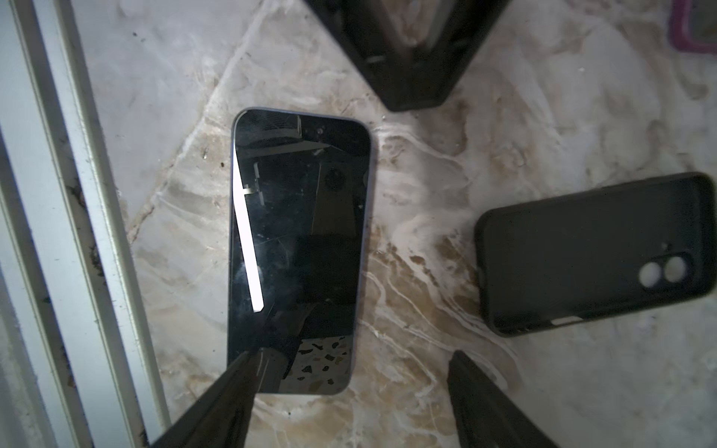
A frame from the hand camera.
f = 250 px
[request] From the tips of the fingers, how far forward along the approach axis is the black phone case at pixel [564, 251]?
[reply] 7.0 centimetres
[request] Left of the end effector or right of it, where's the black phone case?
[reply] Right
